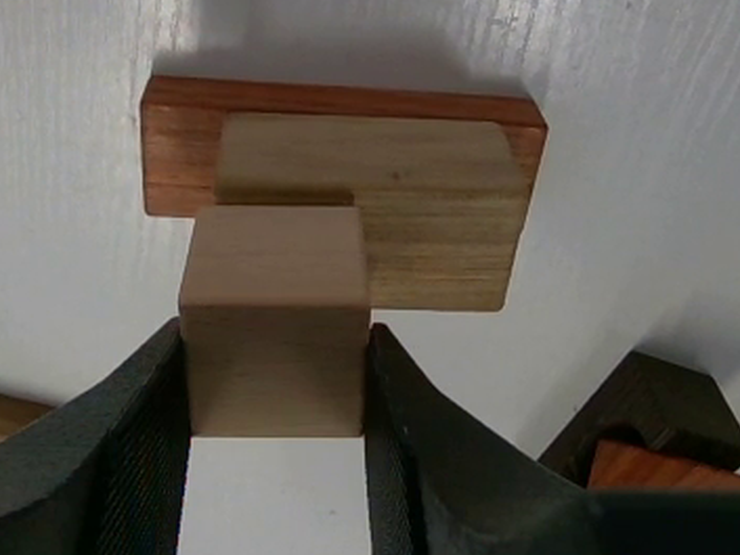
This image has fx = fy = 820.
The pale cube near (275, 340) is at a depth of 12.8 cm.
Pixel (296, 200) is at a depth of 15.3 cm.
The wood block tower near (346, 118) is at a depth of 17.3 cm.
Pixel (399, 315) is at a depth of 23.1 cm.
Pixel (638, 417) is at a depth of 23.4 cm.
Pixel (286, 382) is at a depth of 13.4 cm.
